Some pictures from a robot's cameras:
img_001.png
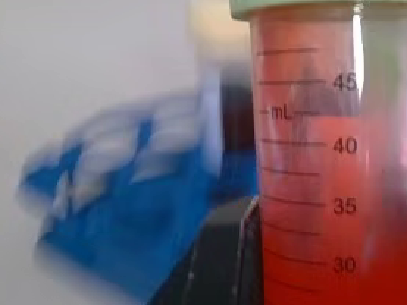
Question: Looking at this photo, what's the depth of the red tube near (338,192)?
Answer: 8.5 cm

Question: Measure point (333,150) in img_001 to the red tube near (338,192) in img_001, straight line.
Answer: 0.6 cm

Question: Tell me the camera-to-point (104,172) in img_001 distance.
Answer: 28.5 cm

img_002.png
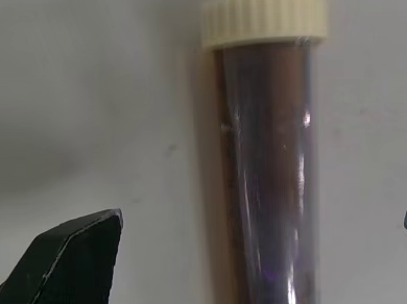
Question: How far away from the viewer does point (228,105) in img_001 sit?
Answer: 27.2 cm

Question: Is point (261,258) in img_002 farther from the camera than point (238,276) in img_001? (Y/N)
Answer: Y

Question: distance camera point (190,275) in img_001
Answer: 7.9 cm

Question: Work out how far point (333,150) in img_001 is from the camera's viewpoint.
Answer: 8.4 cm

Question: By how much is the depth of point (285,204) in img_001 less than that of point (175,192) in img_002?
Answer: 4.1 cm

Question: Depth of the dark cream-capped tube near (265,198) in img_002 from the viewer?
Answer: 11.6 cm

